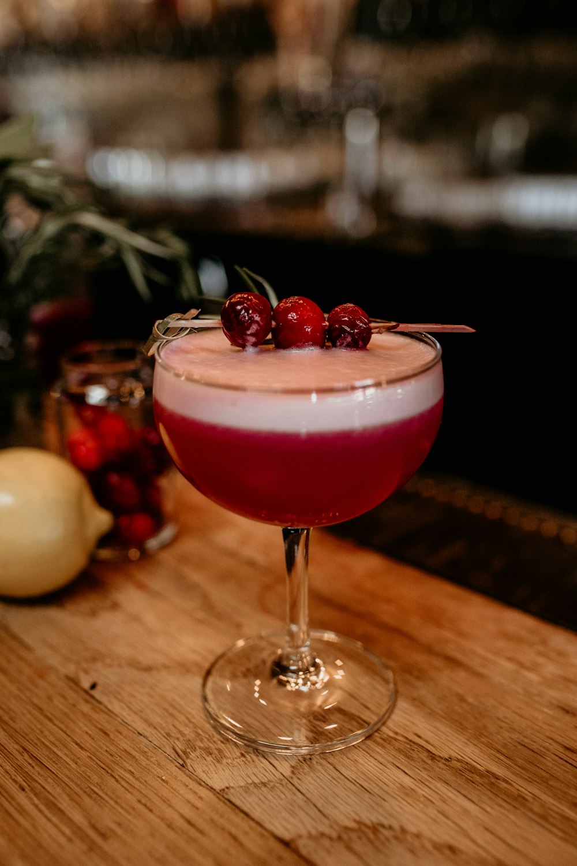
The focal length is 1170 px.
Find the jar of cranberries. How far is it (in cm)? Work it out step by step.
Pixel: (117, 443)
Edge pixels: (93, 342), (143, 553)
Size in the image = √((143 − 93)² + (553 − 342)²) = 217 px
Actual size ≈ 9.5 cm
Distance = focal length × actual size / size in the image = 1170 × 9.5 / 217 = 51.2 cm
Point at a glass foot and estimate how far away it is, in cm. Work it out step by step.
Pixel: (298, 701)
Edge pixels: (202, 697), (394, 694)
Size in the image = √((394 − 202)² + (697 − 694)²) = 192 px
Actual size ≈ 6.7 cm
Distance = focal length × actual size / size in the image = 1170 × 6.7 / 192 = 40.8 cm
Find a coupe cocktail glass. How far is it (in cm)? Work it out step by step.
Pixel: (299, 485)
Edge pixels: (296, 751), (299, 350)
Size in the image = √((299 − 296)² + (751 − 350)²) = 401 px
Actual size ≈ 13.0 cm
Distance = focal length × actual size / size in the image = 1170 × 13.0 / 401 = 37.9 cm
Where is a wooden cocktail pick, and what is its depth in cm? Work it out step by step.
Pixel: (194, 322)
Edge pixels: (152, 330), (471, 327)
Size in the image = √((471 − 152)² + (330 − 327)²) = 319 px
Actual size ≈ 10.6 cm
Distance = focal length × actual size / size in the image = 1170 × 10.6 / 319 = 38.9 cm
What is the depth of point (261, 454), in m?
0.36
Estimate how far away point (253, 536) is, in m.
0.51
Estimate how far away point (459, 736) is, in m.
0.38
